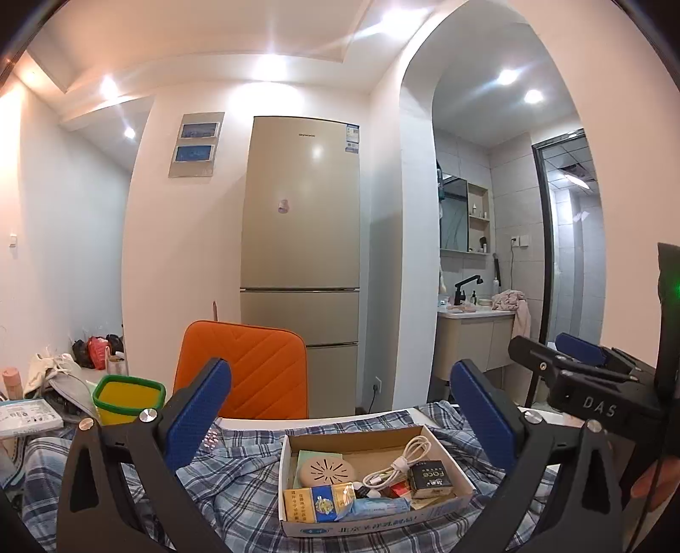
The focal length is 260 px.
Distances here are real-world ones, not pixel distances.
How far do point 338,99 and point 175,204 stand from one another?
1381 millimetres

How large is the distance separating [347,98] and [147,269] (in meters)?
1.864

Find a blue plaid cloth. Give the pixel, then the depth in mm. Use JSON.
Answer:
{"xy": [238, 468], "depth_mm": 296}

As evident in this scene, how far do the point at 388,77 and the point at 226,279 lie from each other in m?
1.705

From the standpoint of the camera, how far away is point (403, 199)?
129.6 cm

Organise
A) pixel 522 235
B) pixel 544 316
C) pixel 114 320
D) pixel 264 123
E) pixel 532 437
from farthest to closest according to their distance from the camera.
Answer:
1. pixel 114 320
2. pixel 522 235
3. pixel 544 316
4. pixel 264 123
5. pixel 532 437

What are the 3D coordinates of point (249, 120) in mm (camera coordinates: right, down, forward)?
(-609, -1118, 1462)

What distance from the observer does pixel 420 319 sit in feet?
4.412

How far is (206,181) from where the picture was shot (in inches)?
55.85

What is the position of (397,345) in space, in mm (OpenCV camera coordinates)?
(311, 327, 1336)

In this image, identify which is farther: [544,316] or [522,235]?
[522,235]

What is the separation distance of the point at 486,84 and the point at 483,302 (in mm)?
1694

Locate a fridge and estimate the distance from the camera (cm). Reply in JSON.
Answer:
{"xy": [302, 255], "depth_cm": 109.7}

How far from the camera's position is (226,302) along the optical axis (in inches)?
58.30

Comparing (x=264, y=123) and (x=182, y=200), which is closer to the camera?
(x=264, y=123)

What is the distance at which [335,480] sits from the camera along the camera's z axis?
0.935 feet

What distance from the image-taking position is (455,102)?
148.3 centimetres

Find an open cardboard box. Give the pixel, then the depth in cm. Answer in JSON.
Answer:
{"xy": [361, 443], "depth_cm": 38.2}

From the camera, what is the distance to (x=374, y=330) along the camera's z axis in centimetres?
162.7

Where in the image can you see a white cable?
[400,464]

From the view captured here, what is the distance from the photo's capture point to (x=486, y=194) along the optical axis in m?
1.944
